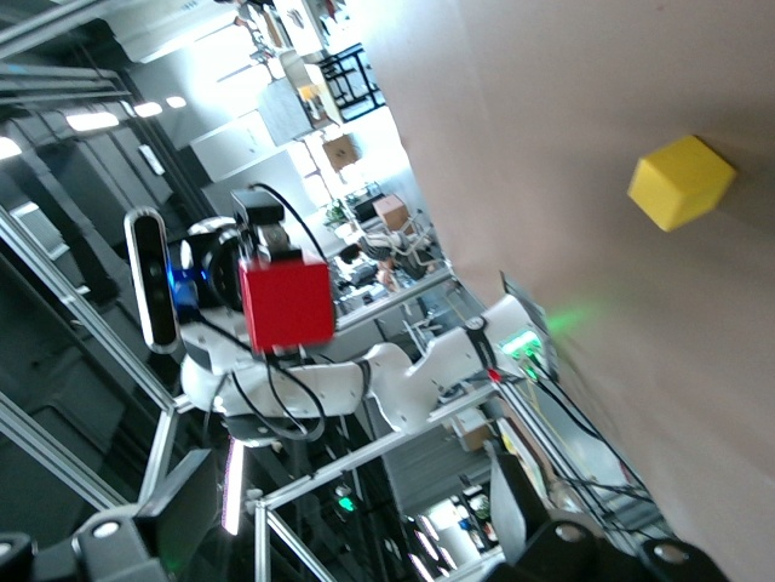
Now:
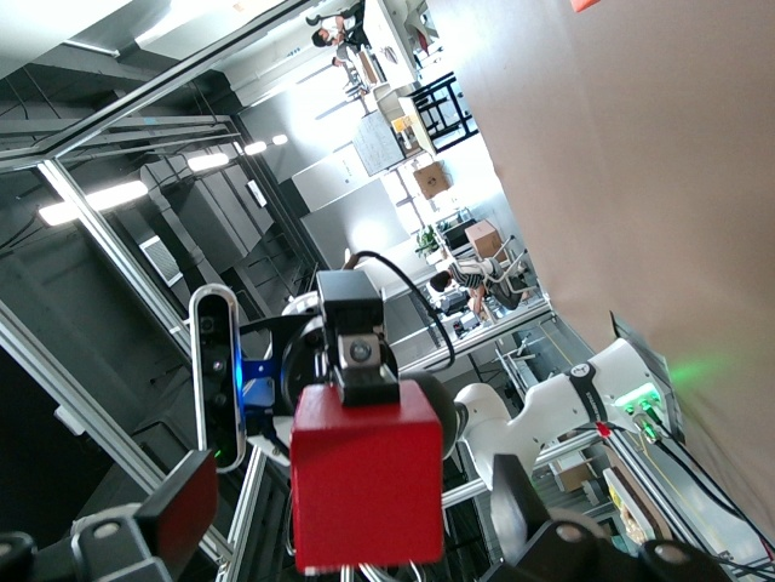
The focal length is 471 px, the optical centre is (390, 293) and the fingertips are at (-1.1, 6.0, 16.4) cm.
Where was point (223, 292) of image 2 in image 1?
[154, 215]
